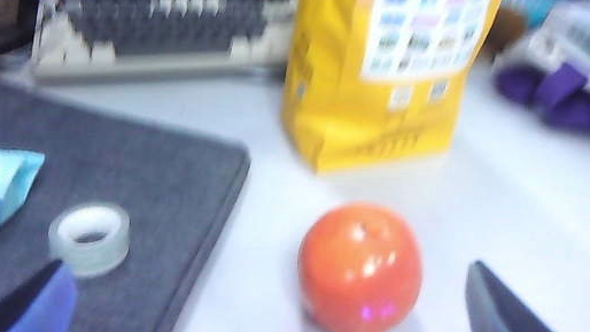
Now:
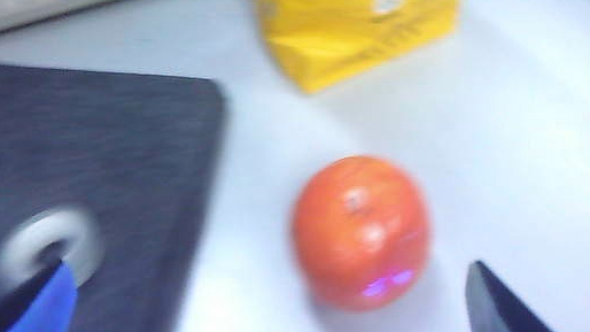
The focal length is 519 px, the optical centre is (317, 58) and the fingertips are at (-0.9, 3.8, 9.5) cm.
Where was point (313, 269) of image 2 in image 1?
[316, 287]
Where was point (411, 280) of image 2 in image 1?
[396, 318]
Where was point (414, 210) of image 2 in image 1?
[408, 250]
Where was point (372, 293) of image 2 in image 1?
[363, 318]
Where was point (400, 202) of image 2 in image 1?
[397, 240]
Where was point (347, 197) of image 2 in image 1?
[355, 227]
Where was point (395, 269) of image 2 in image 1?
[386, 300]
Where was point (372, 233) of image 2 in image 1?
[372, 259]
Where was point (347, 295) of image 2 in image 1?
[342, 315]
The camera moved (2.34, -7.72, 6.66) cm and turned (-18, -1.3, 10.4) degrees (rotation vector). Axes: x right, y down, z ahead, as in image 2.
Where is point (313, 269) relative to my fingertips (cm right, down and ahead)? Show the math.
In image 1: (316, 287)
Lens distortion: small
With the camera's turn undone = (316, 287) rotated by (18, 1.3, -10.4) degrees = (351, 107)
Shift in y = 107 - 269 = -162 px
Pixels from centre = 107 - 58 = 49 px
Depth = (focal length * move down - pixels from centre * move ahead) / shift = (519 * (-7.72) - 49 * 6.66) / (-162) = (-4006.68 - 326.34) / (-162) = -4333.02 / (-162) = 26.7 cm
Right of the camera = (x - centre x) * depth / focal length = (313 - 317) * 26.7 / 519 = -0.2 cm
Down from the camera = (y - centre y) * depth / focal length = (269 - 58) * 26.7 / 519 = 10.9 cm
From the fingertips = (right, down, depth) - fingertips = (-0.2, 10.9, 26.7) - (-0.9, 3.8, 9.5) = (0.7, 7.1, 17.2) cm
Between the fingers? no
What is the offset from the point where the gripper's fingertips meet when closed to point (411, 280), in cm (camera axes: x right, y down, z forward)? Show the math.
In image 1: (396, 318)
Lens distortion: small
With the camera's turn undone = (396, 318) rotated by (18, 1.3, -10.4) degrees = (428, 121)
Shift in y = 121 - 280 = -159 px
Pixels from centre = 121 - 58 = 63 px
Depth = (focal length * move down - pixels from centre * move ahead) / shift = (519 * (-7.72) - 63 * 6.66) / (-159) = (-4006.68 - 419.58) / (-159) = -4426.26 / (-159) = 27.8 cm
Right of the camera = (x - centre x) * depth / focal length = (411 - 317) * 27.8 / 519 = 5.0 cm
Down from the camera = (y - centre y) * depth / focal length = (280 - 58) * 27.8 / 519 = 11.9 cm
From the fingertips = (right, down, depth) - fingertips = (5.0, 11.9, 27.8) - (-0.9, 3.8, 9.5) = (5.9, 8.1, 18.3) cm
Between the fingers? no
